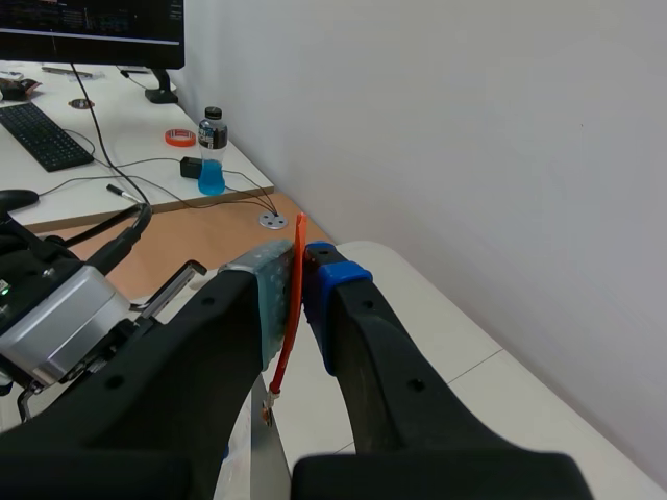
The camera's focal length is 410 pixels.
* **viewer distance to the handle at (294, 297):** 4.9 inches.
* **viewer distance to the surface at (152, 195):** 40.0 inches.
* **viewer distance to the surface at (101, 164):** 42.5 inches.
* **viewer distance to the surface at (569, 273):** 23.5 inches.
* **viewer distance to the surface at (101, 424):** 2.2 inches.
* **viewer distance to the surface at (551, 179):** 23.1 inches.
